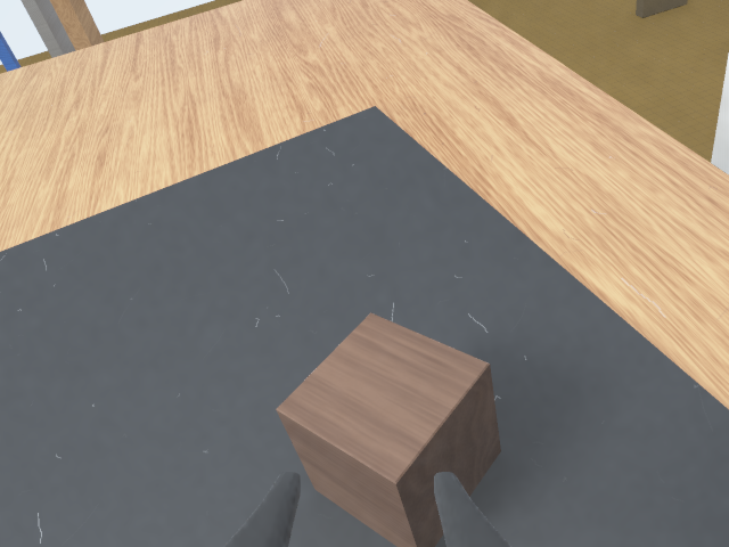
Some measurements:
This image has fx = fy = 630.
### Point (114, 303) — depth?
approximately 0.343 m

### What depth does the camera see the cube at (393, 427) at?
approximately 0.184 m

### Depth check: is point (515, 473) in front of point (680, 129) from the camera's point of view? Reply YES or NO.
YES

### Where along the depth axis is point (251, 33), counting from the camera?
approximately 0.659 m

